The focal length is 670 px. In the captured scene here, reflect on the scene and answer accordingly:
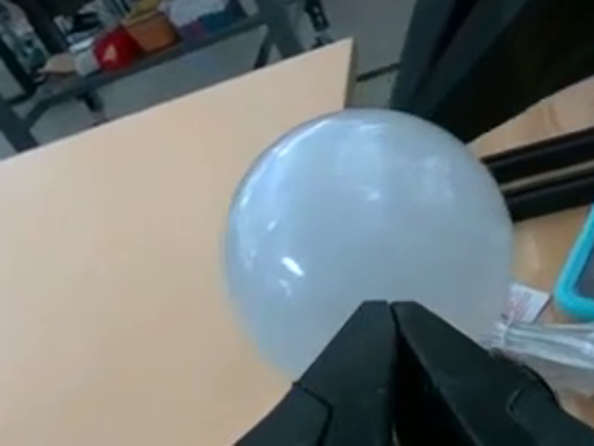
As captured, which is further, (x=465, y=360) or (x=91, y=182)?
(x=91, y=182)

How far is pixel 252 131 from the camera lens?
83.3cm

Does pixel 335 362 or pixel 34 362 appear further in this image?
pixel 34 362

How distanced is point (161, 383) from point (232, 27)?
204.3cm

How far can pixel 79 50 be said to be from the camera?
2.75 metres

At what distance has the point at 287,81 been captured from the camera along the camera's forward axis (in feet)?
2.96

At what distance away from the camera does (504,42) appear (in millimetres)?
152

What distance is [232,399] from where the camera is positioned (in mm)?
496

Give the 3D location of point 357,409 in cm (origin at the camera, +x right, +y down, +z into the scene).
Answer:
(0.6, 1.9, 6.8)

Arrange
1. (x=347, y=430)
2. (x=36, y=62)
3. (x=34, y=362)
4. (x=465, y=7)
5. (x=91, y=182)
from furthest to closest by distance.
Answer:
(x=36, y=62) → (x=91, y=182) → (x=34, y=362) → (x=465, y=7) → (x=347, y=430)

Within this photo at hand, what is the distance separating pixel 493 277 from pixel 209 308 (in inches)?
19.17

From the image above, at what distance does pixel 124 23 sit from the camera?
8.440 ft

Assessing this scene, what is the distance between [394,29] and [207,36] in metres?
0.84

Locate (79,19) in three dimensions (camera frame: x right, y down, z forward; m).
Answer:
(-0.968, -0.908, 3.009)

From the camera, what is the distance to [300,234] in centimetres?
11.9

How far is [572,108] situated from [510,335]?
287 millimetres

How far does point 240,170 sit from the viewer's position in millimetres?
764
